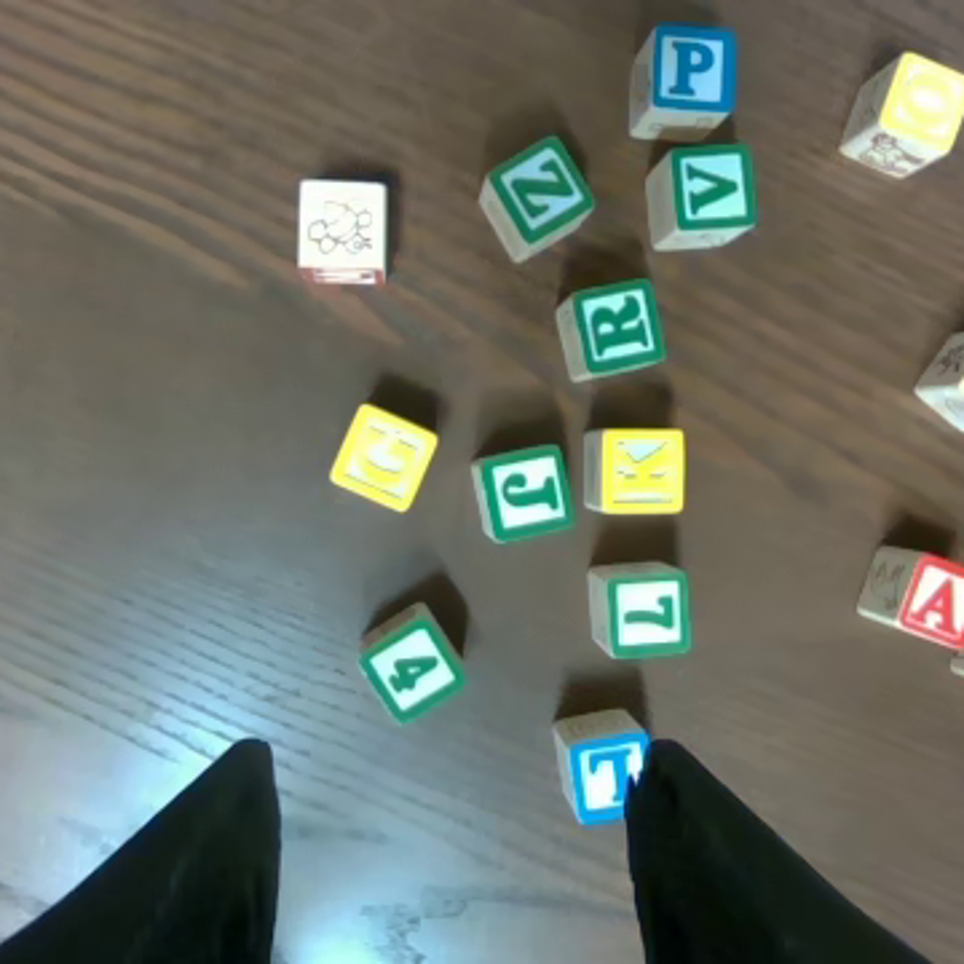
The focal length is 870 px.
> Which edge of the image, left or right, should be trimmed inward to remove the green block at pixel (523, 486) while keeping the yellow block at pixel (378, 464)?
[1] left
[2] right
2
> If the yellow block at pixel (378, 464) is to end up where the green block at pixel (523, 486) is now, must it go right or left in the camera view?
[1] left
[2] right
2
